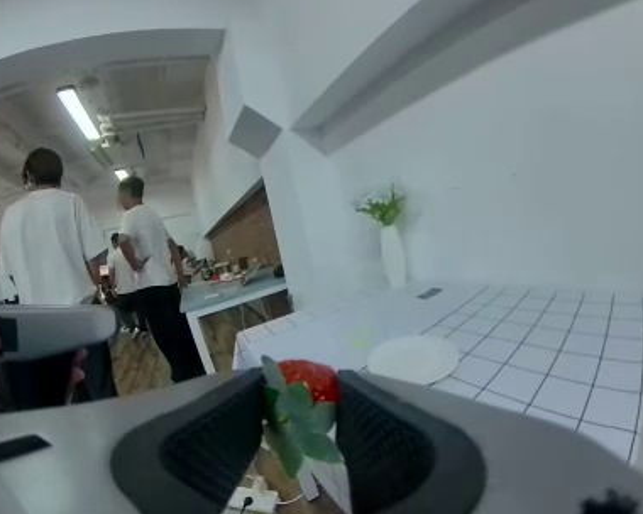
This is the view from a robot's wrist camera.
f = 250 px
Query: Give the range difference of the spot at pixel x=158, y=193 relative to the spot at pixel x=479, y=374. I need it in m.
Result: 4.35 meters.
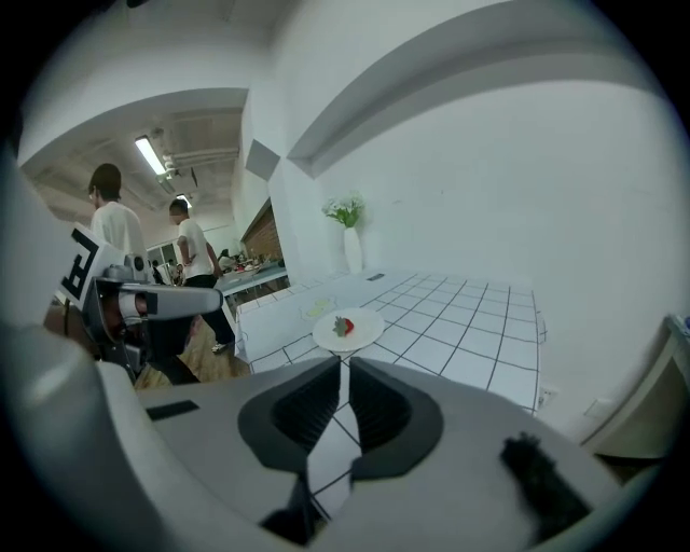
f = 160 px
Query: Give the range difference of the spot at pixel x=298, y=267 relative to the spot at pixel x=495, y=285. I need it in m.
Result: 0.64 meters.
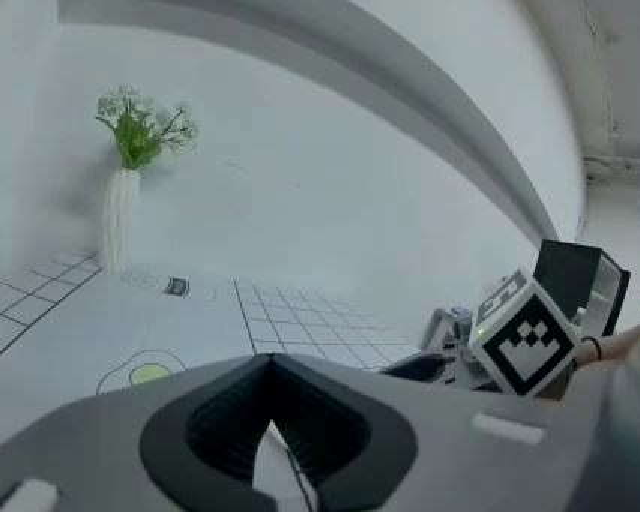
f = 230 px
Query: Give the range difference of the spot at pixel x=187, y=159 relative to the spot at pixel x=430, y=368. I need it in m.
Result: 0.20 meters.
